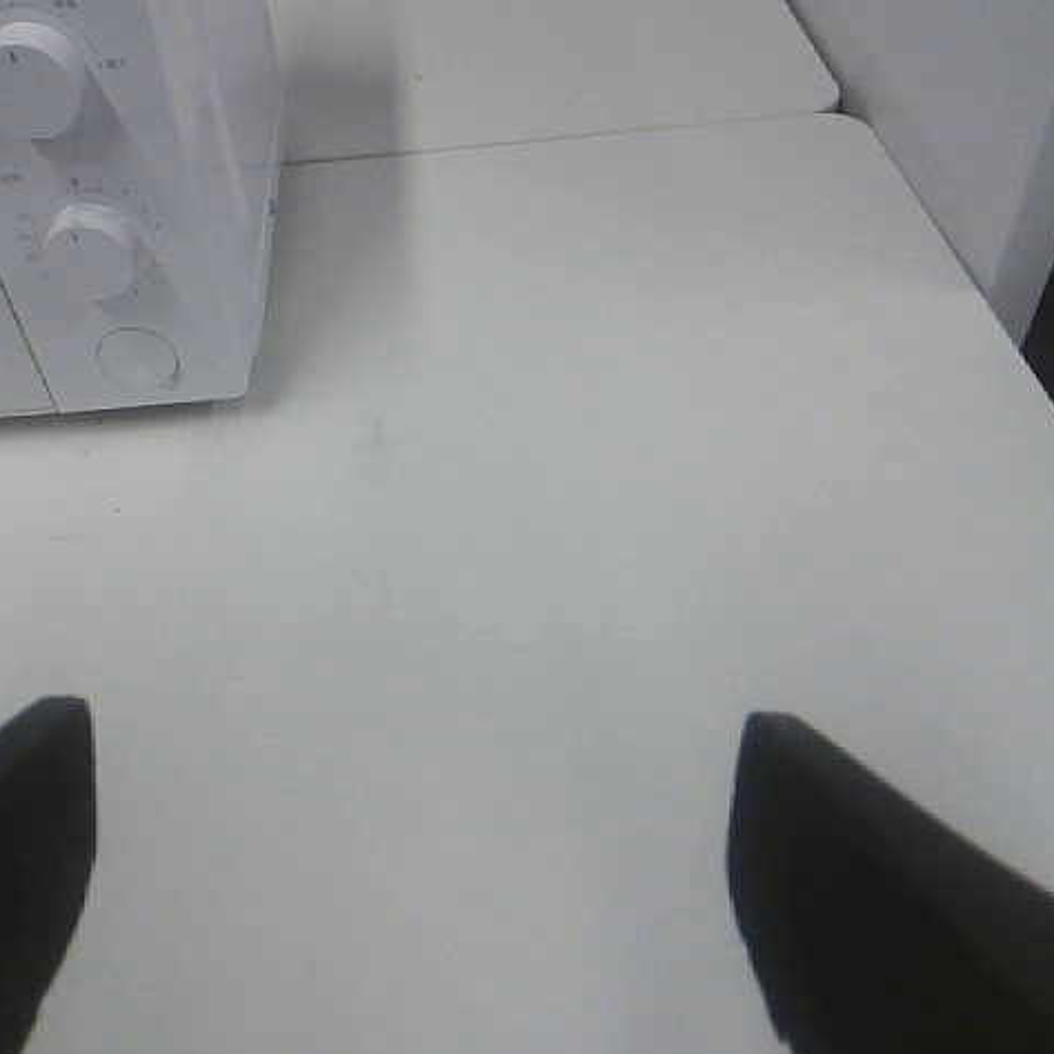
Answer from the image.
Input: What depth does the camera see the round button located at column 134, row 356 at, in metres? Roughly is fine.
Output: About 0.50 m.
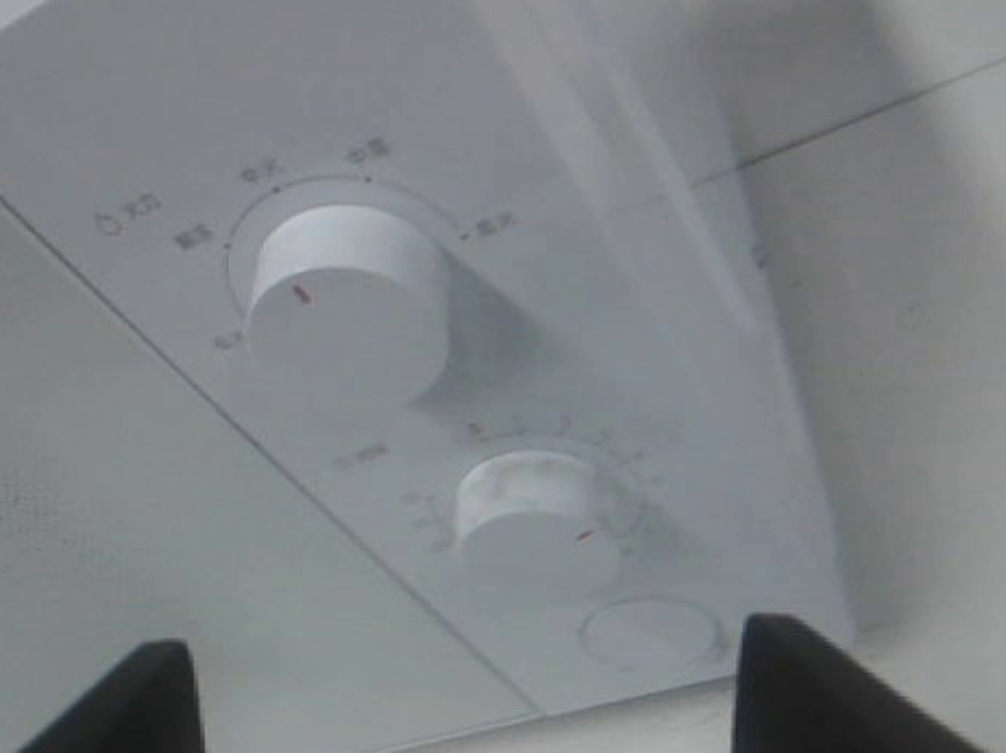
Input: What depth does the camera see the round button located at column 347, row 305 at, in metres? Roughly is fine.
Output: About 0.18 m.
